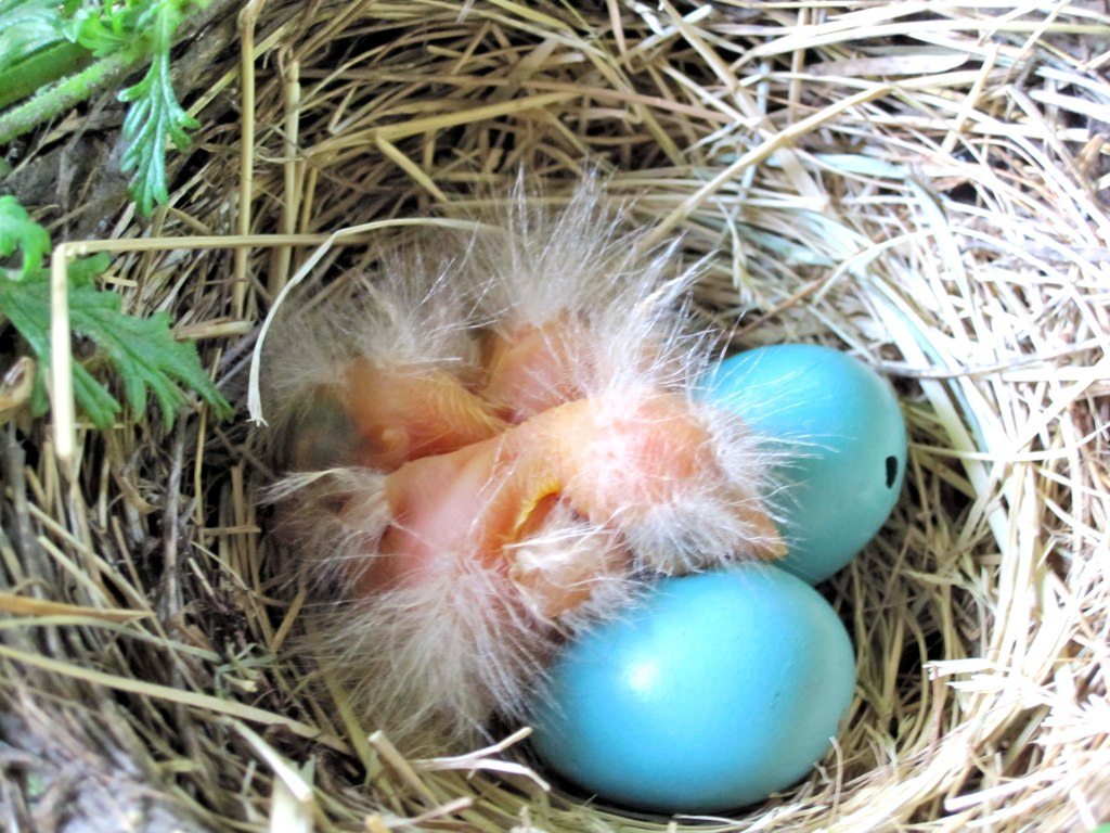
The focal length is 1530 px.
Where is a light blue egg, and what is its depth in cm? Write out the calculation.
Position in the image: (699, 694)
Endpoints: (538, 752), (848, 641)
Apparent size = √((848 - 538)² + (752 - 641)²) = 329 px
True size ≈ 2.8 cm
Distance from the camera = focal length × true size / apparent size = 1530 × 2.8 / 329 = 13.0 cm
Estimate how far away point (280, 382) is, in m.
0.142
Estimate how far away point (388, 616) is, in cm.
13.4
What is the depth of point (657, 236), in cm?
16.1
